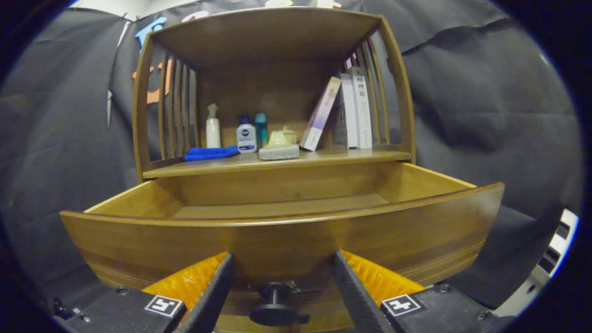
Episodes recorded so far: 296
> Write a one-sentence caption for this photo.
A two-fingered gripper faces a wooden cabinet with its drawer pulled open.
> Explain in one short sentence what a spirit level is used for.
A spirit level is used to check whether a surface is perfectly horizontal or vertical.
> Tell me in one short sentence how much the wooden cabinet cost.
I can't tell what the cabinet cost from a photo.
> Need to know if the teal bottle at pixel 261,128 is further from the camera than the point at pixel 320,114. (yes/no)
Yes.
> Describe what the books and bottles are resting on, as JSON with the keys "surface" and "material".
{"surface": "shelf", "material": "wood"}
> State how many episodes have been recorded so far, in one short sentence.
So far, 296 episodes have been recorded.
